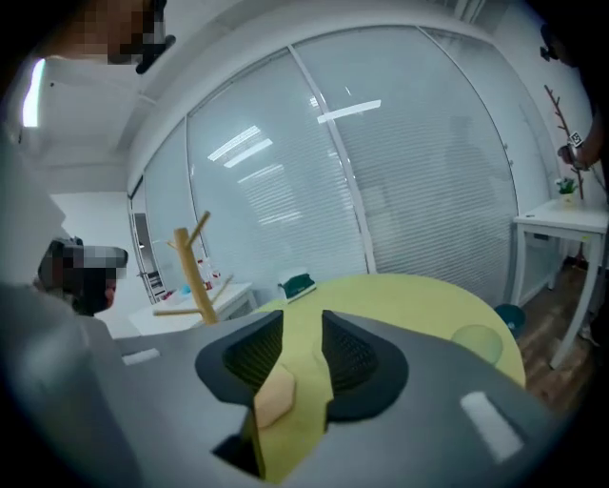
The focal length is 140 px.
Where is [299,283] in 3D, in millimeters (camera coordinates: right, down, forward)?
(-9, 195, 616)

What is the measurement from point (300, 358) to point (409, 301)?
1.117ft

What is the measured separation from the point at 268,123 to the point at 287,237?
0.691m

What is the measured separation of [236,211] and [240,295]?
0.505m

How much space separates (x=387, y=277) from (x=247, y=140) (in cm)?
105.5

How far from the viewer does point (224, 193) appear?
33.38 inches

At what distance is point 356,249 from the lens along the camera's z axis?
2.210ft

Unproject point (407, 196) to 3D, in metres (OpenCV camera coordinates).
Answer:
(0.489, -0.196, 0.554)

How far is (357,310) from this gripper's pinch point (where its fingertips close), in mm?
384

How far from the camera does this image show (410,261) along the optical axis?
590mm

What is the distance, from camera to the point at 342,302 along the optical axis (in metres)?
0.471

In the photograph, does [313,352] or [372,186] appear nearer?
[313,352]

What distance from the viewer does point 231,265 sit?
0.915 m

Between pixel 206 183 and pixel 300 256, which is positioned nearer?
pixel 300 256

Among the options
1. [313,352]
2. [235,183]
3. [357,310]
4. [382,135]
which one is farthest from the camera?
[235,183]

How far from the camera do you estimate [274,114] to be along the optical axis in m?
0.679

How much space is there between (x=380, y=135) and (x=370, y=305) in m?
0.733

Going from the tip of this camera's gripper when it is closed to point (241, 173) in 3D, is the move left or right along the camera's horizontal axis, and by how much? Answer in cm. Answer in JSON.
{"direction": "left", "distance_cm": 36.1}

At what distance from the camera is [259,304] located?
35.15 inches

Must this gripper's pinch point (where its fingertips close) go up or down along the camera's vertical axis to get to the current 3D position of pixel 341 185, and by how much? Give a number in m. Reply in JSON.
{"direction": "up", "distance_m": 0.313}

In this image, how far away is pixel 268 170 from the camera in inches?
29.21

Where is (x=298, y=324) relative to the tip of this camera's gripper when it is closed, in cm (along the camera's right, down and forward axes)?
(-0.3, 21.5, 30.4)

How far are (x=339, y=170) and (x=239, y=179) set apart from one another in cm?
58.9

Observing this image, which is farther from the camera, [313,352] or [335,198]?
[335,198]

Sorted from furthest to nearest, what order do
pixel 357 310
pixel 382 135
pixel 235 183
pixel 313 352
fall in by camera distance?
pixel 235 183 → pixel 382 135 → pixel 357 310 → pixel 313 352

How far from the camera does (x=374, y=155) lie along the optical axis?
569 mm

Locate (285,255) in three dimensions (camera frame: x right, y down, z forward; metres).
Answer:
(-0.086, 0.091, 0.789)
